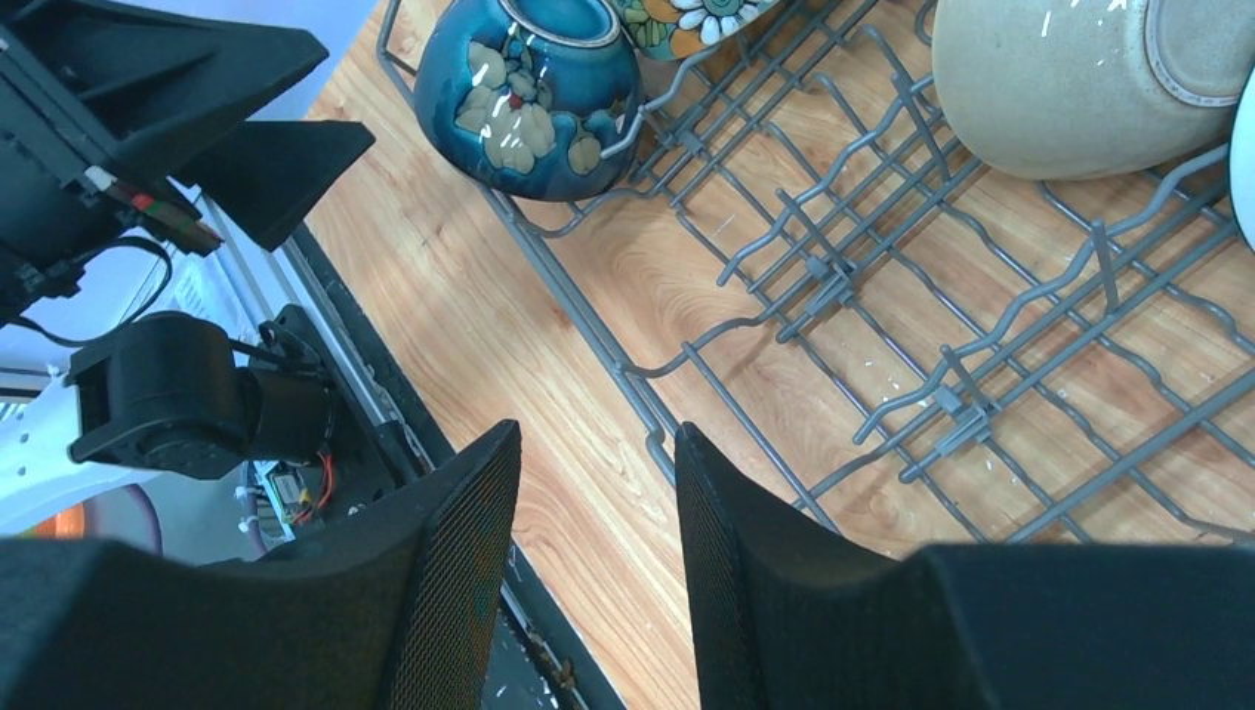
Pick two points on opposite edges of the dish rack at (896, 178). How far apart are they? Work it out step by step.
Physical span ~ 26.3 cm
Opposite edges: (535, 268), (1191, 272)
Apparent span = sqrt((1191 - 535)**2 + (272 - 268)**2) = 656 px
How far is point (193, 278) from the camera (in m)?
0.596
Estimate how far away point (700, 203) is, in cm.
34.9
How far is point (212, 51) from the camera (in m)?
0.227
